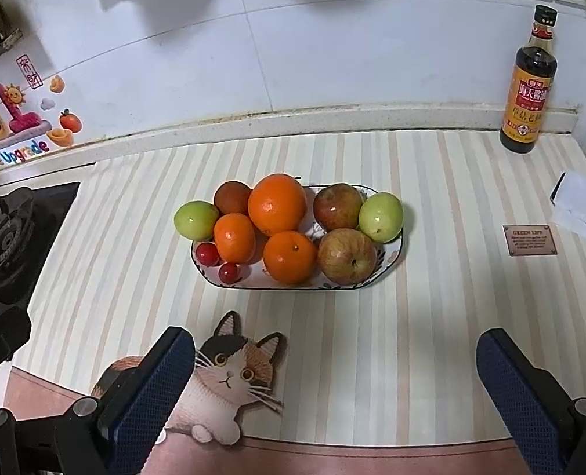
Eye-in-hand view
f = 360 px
Operator: What's the distance between the soy sauce bottle located at <531, 95> and the small card located at <530, 241>? No need to be exact. Tell me briefly.
Robot: 22 cm or so.
Operator: What's the distance between the oval white plate located at <390, 263> and the point at <274, 259>? No need to be exact. Tell me briefly.
Robot: 14 cm or so.
Operator: What's the distance between the point at <376, 349> and the point at <156, 153>? No need to be exact. Tell me briefly.
Robot: 56 cm or so.
Operator: What's the distance between the point at <236, 29> and the point at <174, 448>? No need to be exact. Tell me briefly.
Robot: 57 cm or so.
